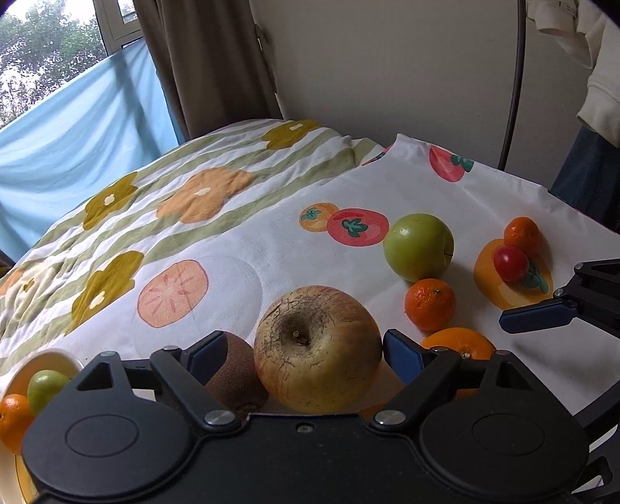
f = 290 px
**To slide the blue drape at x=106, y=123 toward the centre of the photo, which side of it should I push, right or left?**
left

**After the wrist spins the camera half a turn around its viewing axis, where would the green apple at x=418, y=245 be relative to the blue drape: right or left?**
left

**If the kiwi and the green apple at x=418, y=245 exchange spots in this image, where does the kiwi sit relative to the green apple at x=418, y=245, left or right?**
right

